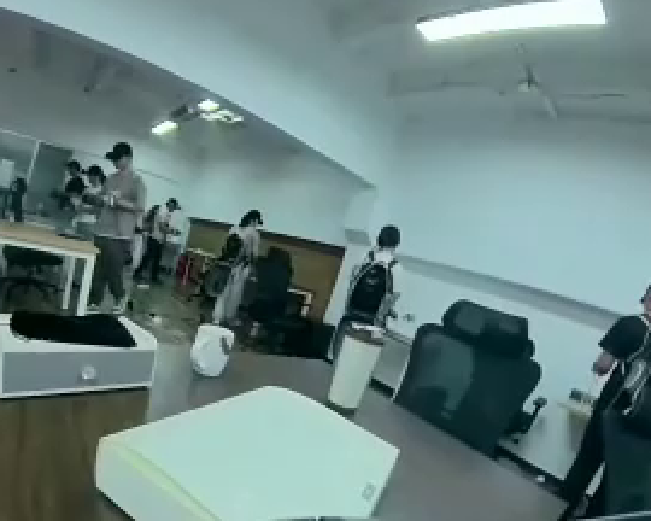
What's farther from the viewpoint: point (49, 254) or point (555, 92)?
point (49, 254)
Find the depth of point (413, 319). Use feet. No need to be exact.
around 11 feet
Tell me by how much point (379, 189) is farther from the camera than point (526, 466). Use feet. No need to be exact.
around 5 feet
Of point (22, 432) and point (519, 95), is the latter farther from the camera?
yes
